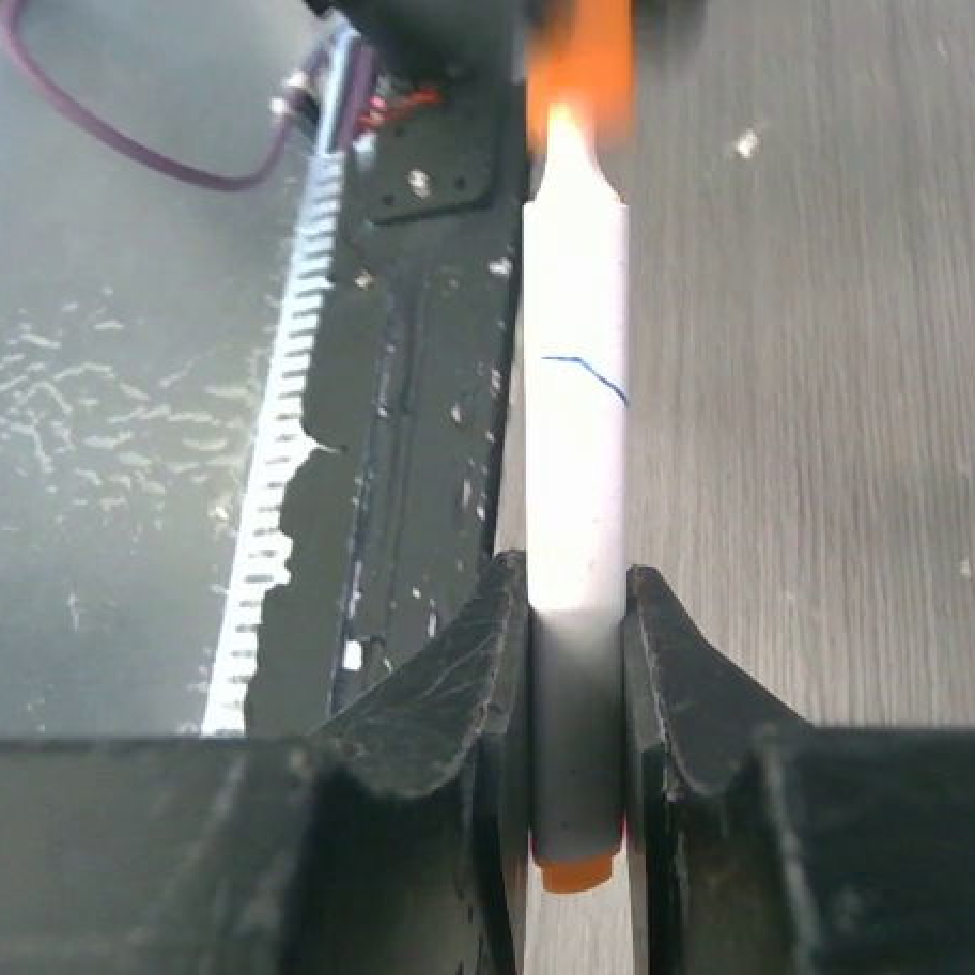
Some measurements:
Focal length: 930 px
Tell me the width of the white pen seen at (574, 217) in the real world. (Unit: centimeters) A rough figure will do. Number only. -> 1
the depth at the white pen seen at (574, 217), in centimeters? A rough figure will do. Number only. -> 10
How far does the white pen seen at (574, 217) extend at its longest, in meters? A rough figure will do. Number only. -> 0.09
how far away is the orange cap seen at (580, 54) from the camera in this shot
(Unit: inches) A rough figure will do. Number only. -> 4
